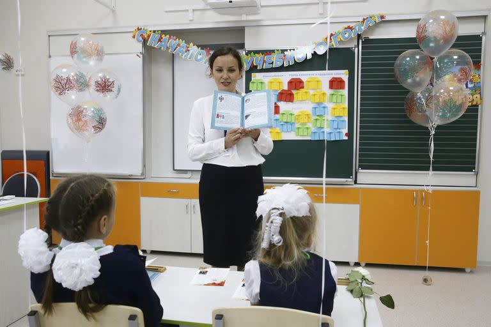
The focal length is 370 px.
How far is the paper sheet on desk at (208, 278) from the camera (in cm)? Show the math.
Opposite edges: (194, 276), (227, 277)
Physical size ≈ 13.8 cm
Apparent size = √((227 − 194)² + (277 − 276)²) = 33 px
Depth = focal length × physical size ÷ apparent size = 370 × 13.8 ÷ 33 = 154.7 cm
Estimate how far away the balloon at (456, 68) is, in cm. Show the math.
Opposite edges: (435, 66), (473, 66)
Physical size ≈ 30.1 cm
Apparent size = 473 − 435 = 38 px
Depth = focal length × physical size ÷ apparent size = 370 × 30.1 ÷ 38 = 293.1 cm
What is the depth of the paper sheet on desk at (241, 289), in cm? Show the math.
Opposite edges: (242, 280), (242, 300)
Physical size ≈ 7.3 cm
Apparent size = 300 − 280 = 20 px
Depth = focal length × physical size ÷ apparent size = 370 × 7.3 ÷ 20 = 135.1 cm
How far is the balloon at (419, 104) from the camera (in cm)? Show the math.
Opposite edges: (428, 86), (428, 127)
Physical size ≈ 35.6 cm
Apparent size = 127 − 86 = 41 px
Depth = focal length × physical size ÷ apparent size = 370 × 35.6 ÷ 41 = 321.3 cm
